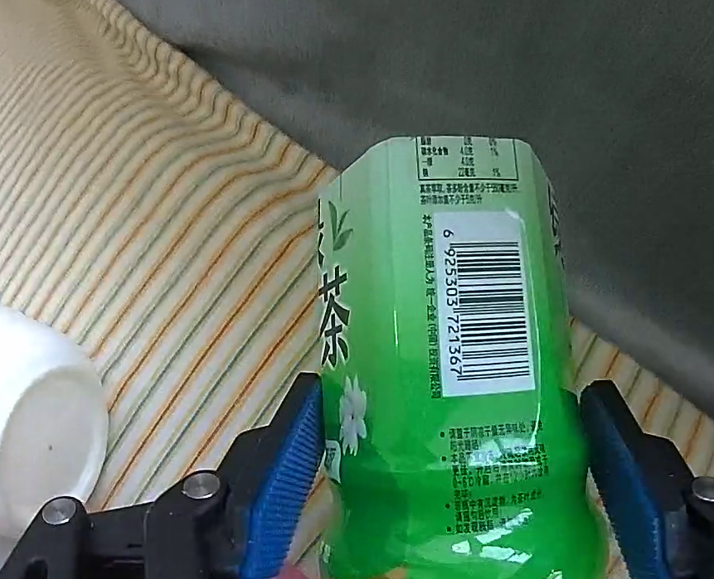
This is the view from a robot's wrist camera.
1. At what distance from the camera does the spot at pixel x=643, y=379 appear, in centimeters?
15.5 cm
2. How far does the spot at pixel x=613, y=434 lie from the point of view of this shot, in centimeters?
8.3 cm
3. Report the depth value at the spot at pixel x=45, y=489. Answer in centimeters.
12.2 cm
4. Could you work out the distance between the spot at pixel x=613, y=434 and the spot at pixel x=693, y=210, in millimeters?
64 mm
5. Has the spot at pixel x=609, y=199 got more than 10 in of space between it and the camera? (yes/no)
No
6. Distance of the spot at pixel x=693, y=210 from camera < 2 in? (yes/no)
No
